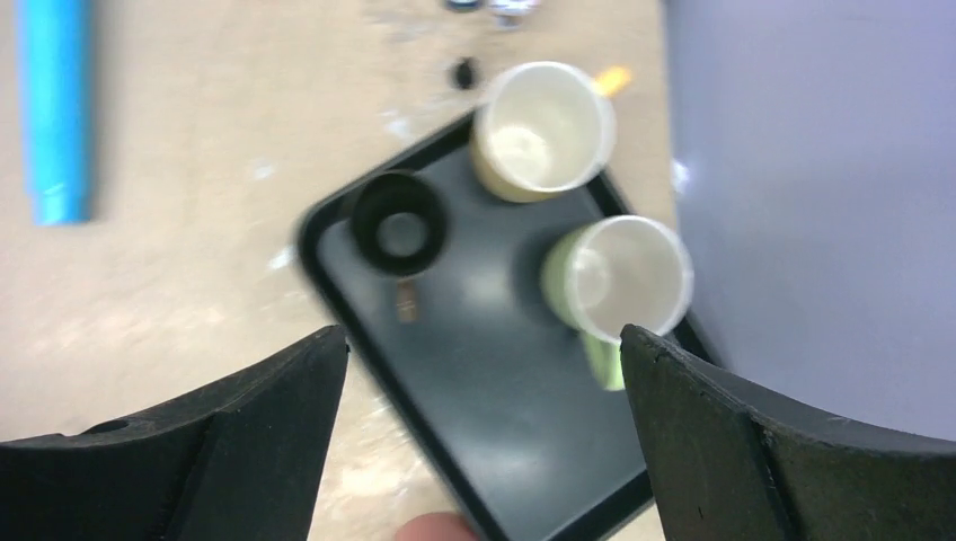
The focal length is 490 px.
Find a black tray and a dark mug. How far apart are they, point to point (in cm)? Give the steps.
Black tray: at (525, 434), depth ≈ 40.4 cm
Dark mug: at (396, 211), depth ≈ 37.7 cm
Gap in the image plane ≈ 20.7 cm
Depth gap = 40.4 - 37.7 = 2.7 cm
Distance = √(gap in the image plane² + depth gap²) = √(20.7² + 2.7²) = 20.9 cm
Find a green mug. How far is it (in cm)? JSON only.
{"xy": [619, 269], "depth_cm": 37.7}
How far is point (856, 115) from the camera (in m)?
0.279
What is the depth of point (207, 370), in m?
0.368
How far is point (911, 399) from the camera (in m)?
0.259
